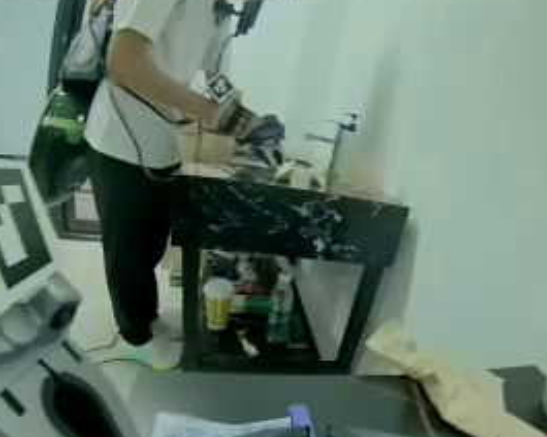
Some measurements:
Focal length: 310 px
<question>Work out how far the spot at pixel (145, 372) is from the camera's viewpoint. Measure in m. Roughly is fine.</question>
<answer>Roughly 0.24m from the viewpoint.</answer>
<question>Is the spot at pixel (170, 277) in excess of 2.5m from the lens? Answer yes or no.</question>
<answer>no</answer>
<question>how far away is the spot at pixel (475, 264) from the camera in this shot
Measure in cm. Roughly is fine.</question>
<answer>It's roughly 45cm from the lens.</answer>
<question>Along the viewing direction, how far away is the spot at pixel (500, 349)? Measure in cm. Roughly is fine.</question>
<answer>35cm, roughly.</answer>
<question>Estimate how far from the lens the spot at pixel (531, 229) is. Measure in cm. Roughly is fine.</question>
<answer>Roughly 35cm.</answer>
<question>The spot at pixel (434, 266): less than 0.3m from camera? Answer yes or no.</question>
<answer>no</answer>
